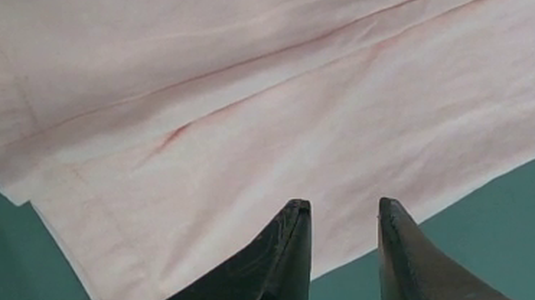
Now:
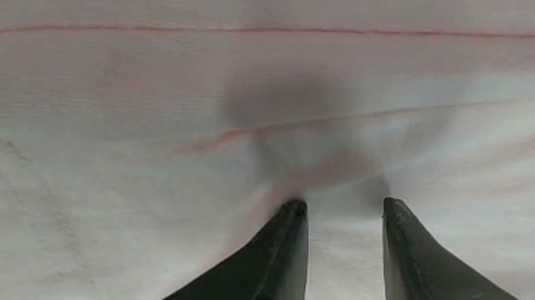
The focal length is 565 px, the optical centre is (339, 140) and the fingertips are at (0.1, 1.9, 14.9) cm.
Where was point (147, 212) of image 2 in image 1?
[148, 197]
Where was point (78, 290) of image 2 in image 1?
[127, 253]
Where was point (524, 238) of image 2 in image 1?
[351, 154]
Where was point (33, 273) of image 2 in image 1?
[104, 248]
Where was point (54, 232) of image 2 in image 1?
[108, 220]
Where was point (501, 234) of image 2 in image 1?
[337, 156]
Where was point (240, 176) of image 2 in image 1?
[185, 164]
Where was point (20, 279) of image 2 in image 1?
[99, 254]
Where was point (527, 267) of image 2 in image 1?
[366, 172]
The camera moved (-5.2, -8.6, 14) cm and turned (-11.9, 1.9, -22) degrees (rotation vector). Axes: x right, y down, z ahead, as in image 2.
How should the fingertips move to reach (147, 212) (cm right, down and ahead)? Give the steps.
Same point in image 1: (148, 197)
Lens distortion: small
With the camera's turn undone = (148, 197) rotated by (11.9, -1.9, 22) degrees = (139, 0)
Parallax in y = 0 − 212 = -212 px
Pixels from centre = 0 − 140 = -140 px
Depth = (focal length × move down − pixels from centre × move ahead) ÷ parallax = (565 × (-8.6) − (-140) × 14) ÷ (-212) = (-4859 − (-1960)) ÷ (-212) = -2899 ÷ (-212) = 13.7 cm
Right of the camera = (x − centre x) × depth ÷ focal length = (147 − 339) × 13.7 ÷ 565 = -4.7 cm
Down from the camera = (y − centre y) × depth ÷ focal length = (212 − 140) × 13.7 ÷ 565 = 1.7 cm
From the fingertips = (right, down, depth) − fingertips = (-4.7, 1.7, 13.7) − (0.1, 1.9, 14.9) = (-4.8, -0.2, -1.2) cm
Would the fingertips close on that exact spot? maybe
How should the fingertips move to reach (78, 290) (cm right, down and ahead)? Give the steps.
Same point in image 1: (127, 253)
Lens distortion: small
With the camera's turn undone = (127, 253) rotated by (11.9, -1.9, 22) degrees = (102, 46)
Parallax in y = 46 − 290 = -244 px
Pixels from centre = 46 − 140 = -94 px
Depth = (focal length × move down − pixels from centre × move ahead) ÷ parallax = (565 × (-8.6) − (-94) × 14) ÷ (-244) = (-4859 − (-1316)) ÷ (-244) = -3543 ÷ (-244) = 14.5 cm
Right of the camera = (x − centre x) × depth ÷ focal length = (78 − 339) × 14.5 ÷ 565 = -6.7 cm
Down from the camera = (y − centre y) × depth ÷ focal length = (290 − 140) × 14.5 ÷ 565 = 3.8 cm
From the fingertips = (right, down, depth) − fingertips = (-6.7, 3.8, 14.5) − (0.1, 1.9, 14.9) = (-6.8, 1.9, -0.4) cm
Would the fingertips close on that exact spot? no
